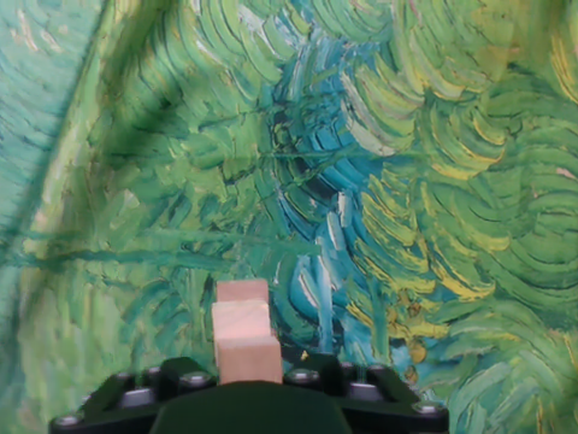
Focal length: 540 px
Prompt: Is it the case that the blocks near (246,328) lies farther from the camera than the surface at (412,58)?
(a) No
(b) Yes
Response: (a)

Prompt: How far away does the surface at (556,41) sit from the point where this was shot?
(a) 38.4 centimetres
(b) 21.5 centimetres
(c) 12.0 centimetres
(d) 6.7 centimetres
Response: (a)

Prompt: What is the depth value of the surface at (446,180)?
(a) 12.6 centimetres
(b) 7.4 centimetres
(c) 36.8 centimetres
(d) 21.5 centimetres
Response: (c)

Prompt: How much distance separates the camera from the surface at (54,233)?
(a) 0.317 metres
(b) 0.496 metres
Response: (a)

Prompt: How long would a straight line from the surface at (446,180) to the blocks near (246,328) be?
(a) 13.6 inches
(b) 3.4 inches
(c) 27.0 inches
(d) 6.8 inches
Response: (d)

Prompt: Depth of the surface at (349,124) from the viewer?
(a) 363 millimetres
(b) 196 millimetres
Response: (a)

